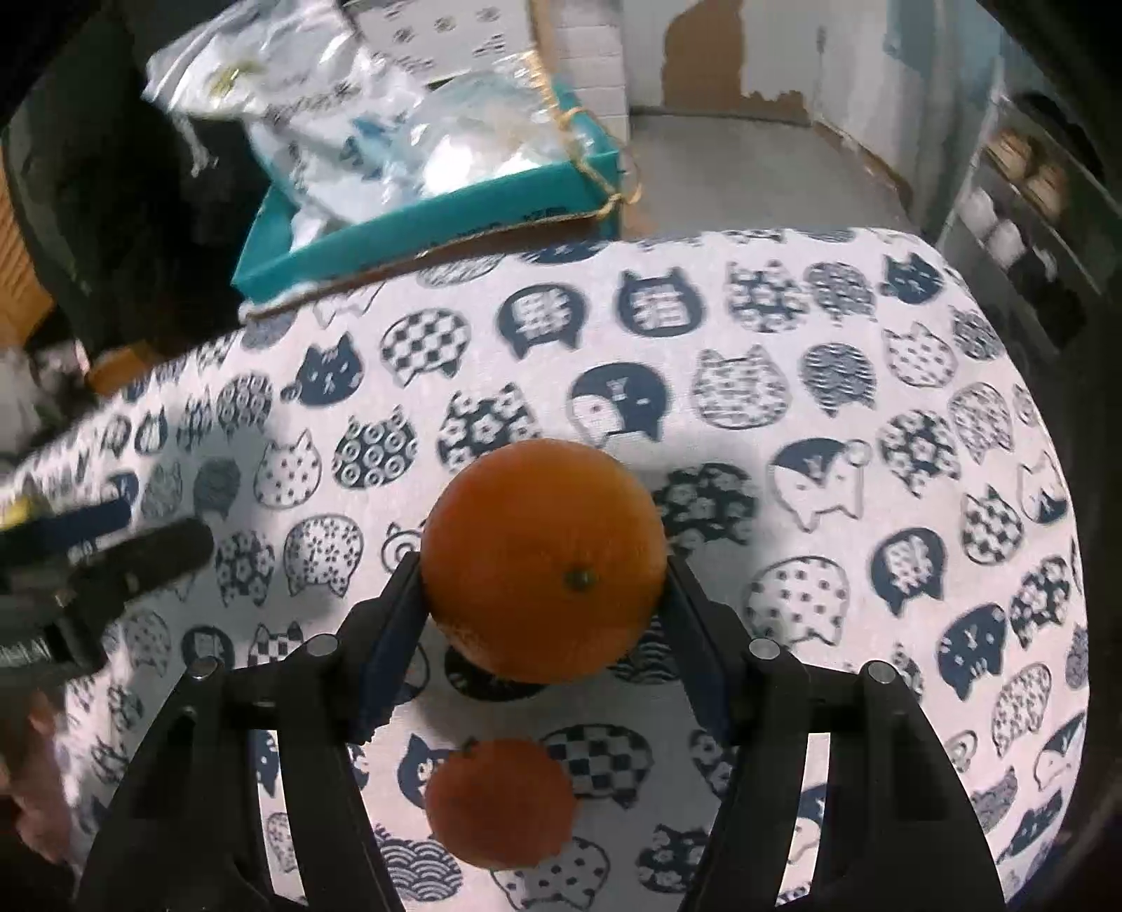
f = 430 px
Looking at the small orange at pixel (543, 546) and the cat-print cloth at pixel (835, 438), what sits nearer the lens is the small orange.
The breadth of the small orange at pixel (543, 546) is about 6 cm.
In the real scene, the cat-print cloth at pixel (835, 438) and the small orange at pixel (543, 546) are separated by 14 cm, point to point.
